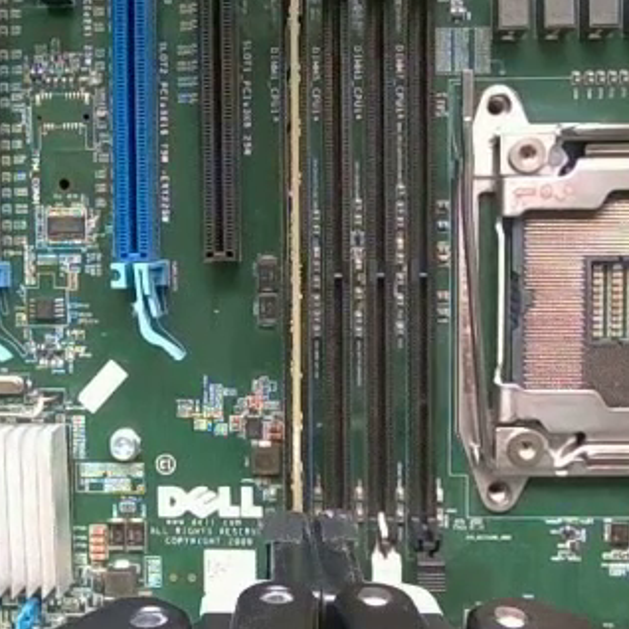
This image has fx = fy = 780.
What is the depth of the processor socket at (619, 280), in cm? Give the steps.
Real size: about 8.3 cm
Edge pixels: (617, 125), (623, 475)
Size in the image = sqrt((623 - 617)^2 + (475 - 125)^2) = 350 px
Distance = focal length * real size / size in the image = 780 * 8.3 / 350 = 18.5 cm
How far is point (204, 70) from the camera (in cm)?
18.5
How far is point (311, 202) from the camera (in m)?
0.19
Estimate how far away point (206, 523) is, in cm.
19.7
